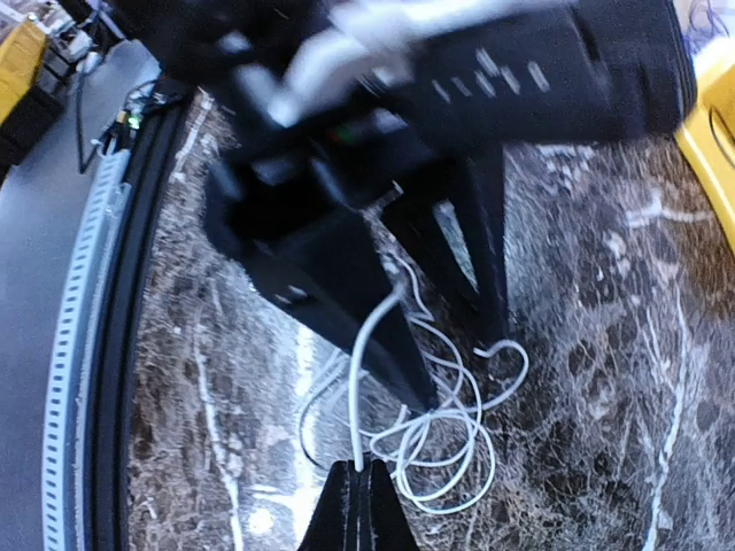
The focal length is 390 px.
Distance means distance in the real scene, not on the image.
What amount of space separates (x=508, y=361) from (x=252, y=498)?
0.164 m

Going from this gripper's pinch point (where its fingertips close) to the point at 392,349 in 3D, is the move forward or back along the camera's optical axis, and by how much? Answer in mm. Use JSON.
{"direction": "forward", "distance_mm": 22}

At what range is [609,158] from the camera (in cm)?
21.1

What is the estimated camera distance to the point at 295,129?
0.098m

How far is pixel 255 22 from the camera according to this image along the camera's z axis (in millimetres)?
109

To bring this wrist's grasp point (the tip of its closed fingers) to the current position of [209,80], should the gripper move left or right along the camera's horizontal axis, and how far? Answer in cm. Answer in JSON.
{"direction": "left", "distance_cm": 5.1}

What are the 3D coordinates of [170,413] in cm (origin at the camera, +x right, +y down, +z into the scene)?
(-12.6, 9.3, 23.5)

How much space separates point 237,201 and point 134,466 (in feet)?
0.795

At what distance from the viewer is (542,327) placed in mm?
190

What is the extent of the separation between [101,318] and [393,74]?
0.321 metres

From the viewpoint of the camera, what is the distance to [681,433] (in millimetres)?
145

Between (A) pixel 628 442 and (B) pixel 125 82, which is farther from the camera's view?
(B) pixel 125 82

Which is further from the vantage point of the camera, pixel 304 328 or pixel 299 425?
pixel 304 328

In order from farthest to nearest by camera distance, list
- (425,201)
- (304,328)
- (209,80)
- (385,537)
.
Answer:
(304,328), (425,201), (209,80), (385,537)

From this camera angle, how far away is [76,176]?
0.393m

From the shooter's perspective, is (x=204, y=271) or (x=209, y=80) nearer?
(x=209, y=80)

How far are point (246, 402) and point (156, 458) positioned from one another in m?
0.085

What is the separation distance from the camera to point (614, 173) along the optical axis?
20.6cm

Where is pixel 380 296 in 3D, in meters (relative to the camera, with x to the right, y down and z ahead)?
(0.007, 0.006, 0.110)

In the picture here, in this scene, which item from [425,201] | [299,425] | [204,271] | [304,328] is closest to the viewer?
[425,201]

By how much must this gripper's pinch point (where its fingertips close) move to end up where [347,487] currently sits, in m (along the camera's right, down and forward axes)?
(-0.002, -0.006, -0.016)

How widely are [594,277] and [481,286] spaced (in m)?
0.094

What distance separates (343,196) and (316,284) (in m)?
0.024

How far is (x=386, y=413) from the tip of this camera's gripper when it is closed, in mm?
107

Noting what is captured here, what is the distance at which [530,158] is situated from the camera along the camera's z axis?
228 mm

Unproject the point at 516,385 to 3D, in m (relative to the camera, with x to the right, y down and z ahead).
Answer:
(0.081, 0.055, 0.184)

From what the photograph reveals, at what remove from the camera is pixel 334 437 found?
0.659 feet
